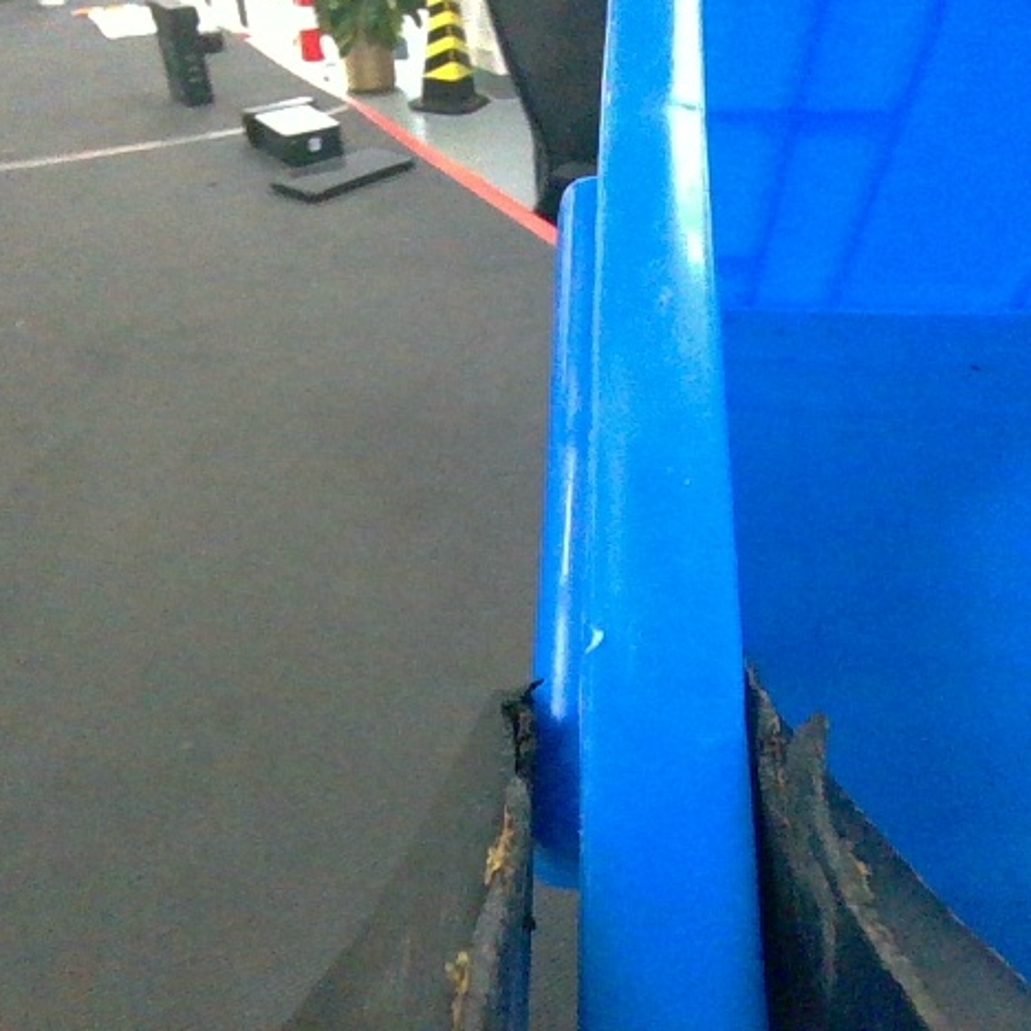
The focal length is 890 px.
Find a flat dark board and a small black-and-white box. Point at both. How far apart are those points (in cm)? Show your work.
Flat dark board: at (342, 179), depth ~ 101.5 cm
Small black-and-white box: at (294, 131), depth ~ 106.2 cm
Difference across the image ~ 10.3 cm
Depth difference = 106.2 - 101.5 = 4.7 cm
Straight-line distance = sqrt(difference across the image**2 + depth difference**2) = sqrt(10.3**2 + 4.7**2) = 11.3 cm
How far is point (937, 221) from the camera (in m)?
0.269
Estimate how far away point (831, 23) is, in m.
0.215
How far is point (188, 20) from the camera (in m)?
1.204
